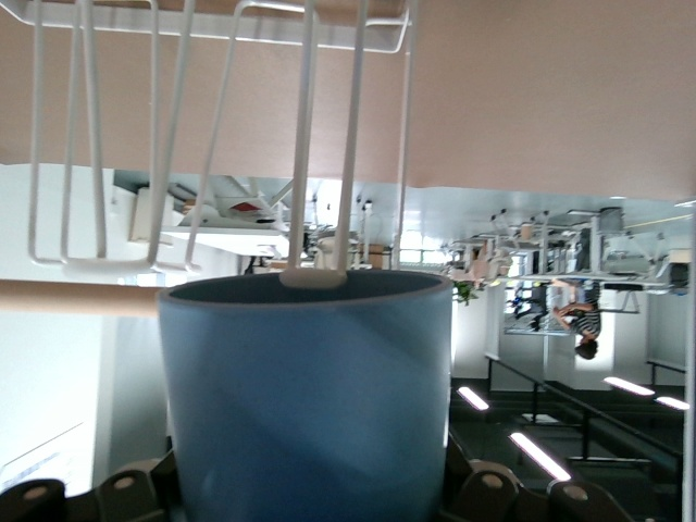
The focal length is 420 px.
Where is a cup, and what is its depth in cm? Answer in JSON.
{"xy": [306, 404], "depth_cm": 8.4}
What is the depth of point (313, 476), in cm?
8.6
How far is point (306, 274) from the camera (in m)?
0.14
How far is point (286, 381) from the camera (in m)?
0.08
